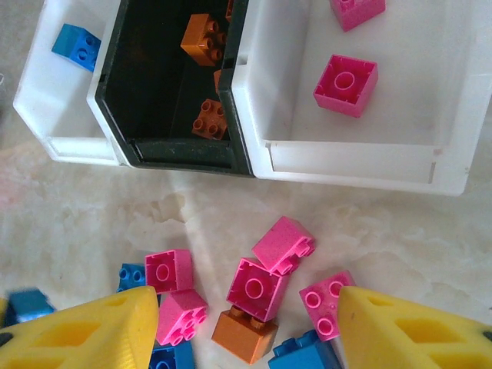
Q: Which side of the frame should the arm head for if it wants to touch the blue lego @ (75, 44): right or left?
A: left
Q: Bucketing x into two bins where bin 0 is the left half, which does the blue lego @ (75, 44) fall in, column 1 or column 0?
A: column 0
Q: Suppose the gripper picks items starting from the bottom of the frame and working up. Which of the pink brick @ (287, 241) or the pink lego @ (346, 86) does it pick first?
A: the pink brick
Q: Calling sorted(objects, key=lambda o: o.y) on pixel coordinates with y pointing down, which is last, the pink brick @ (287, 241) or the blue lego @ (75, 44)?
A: the pink brick
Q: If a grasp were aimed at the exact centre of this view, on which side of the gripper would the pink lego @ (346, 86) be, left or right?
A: right
